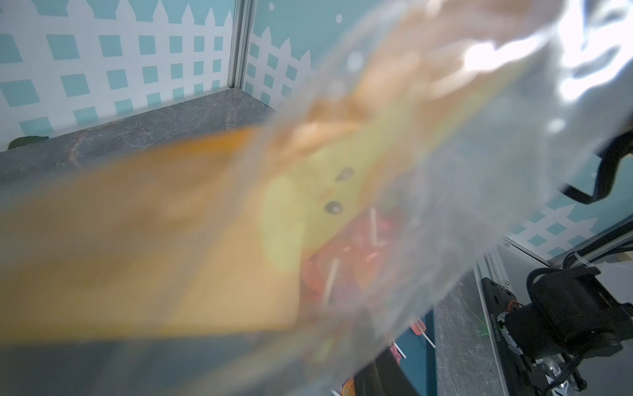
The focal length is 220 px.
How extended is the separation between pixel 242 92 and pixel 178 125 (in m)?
0.25

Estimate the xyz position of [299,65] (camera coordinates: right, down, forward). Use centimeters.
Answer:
(-5.5, -31.6, 59.0)

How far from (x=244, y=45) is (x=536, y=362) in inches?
34.04

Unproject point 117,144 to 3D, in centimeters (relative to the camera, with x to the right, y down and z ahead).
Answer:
(-31.7, -7.0, 34.6)

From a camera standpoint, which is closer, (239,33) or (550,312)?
(550,312)

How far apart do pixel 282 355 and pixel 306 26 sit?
631mm

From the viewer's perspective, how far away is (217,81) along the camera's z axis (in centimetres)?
62.6

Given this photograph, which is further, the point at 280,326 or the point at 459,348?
the point at 459,348

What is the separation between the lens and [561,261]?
0.58 metres

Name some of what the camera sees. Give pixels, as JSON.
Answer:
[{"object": "ziploc bag", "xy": [376, 179]}]

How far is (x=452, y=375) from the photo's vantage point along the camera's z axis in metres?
0.29

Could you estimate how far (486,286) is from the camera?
0.43 m

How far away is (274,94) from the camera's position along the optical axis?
0.65 m

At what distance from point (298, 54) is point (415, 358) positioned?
2.091ft

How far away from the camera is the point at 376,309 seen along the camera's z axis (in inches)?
3.83

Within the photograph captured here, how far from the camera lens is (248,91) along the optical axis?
678 mm

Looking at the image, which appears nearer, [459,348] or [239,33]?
[459,348]

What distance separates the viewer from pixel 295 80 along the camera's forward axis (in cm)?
61.2
